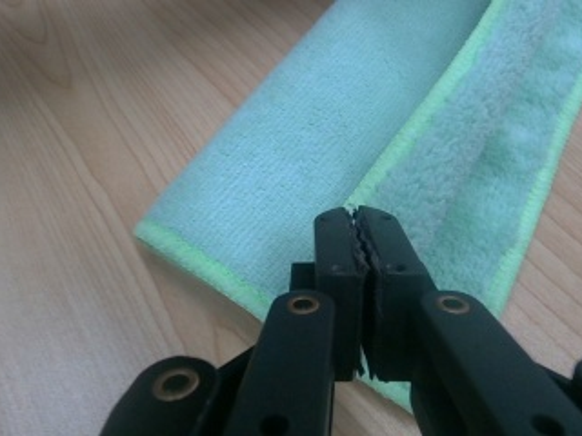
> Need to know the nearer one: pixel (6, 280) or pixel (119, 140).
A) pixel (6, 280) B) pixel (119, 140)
A)
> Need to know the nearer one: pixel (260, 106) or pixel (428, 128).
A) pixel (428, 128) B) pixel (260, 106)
A)
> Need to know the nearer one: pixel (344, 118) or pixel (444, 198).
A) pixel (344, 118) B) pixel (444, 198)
B)
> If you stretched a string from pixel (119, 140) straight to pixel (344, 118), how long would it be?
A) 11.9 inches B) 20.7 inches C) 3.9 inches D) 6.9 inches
C)
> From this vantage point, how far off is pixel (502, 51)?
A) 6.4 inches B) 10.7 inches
A)
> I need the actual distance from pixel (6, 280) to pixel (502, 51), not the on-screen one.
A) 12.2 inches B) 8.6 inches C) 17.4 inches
B)
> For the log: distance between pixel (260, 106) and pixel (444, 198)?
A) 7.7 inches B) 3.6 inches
B)
